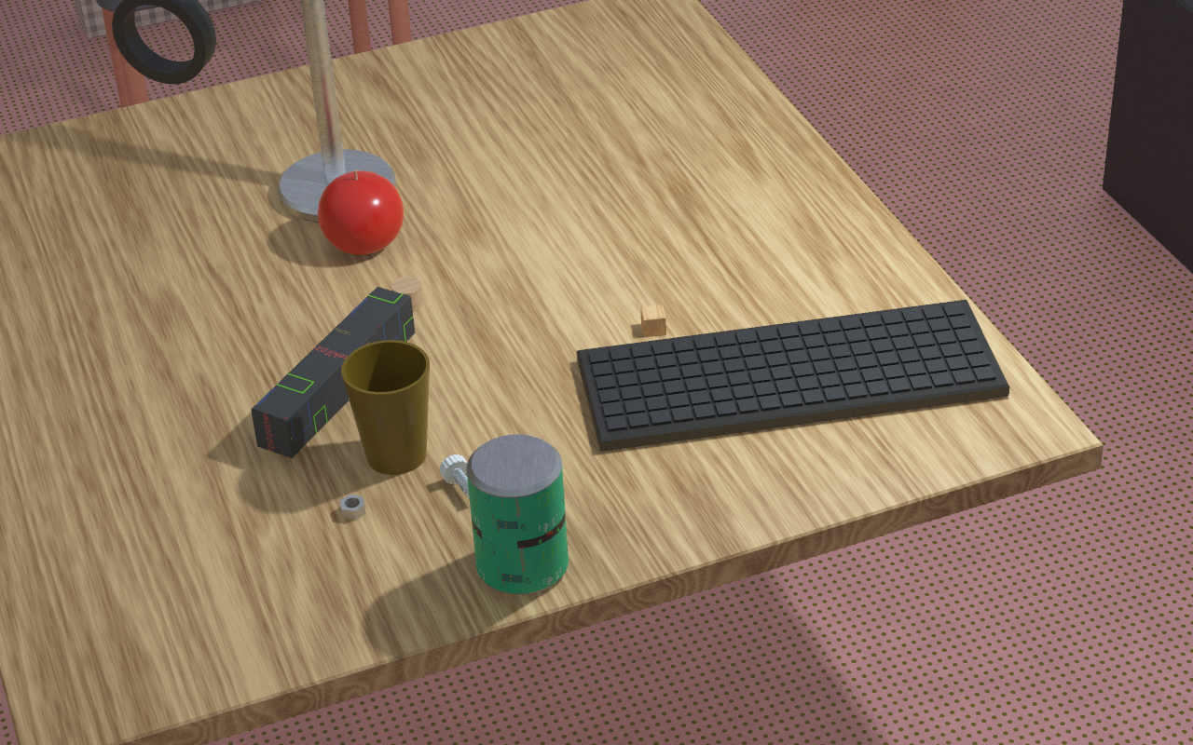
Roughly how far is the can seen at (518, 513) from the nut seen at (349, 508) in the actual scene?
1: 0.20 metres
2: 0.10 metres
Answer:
1: 0.20 metres
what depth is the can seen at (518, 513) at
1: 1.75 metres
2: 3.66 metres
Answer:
1: 1.75 metres
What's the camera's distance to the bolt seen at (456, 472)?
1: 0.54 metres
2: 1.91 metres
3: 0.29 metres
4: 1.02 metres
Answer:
2: 1.91 metres
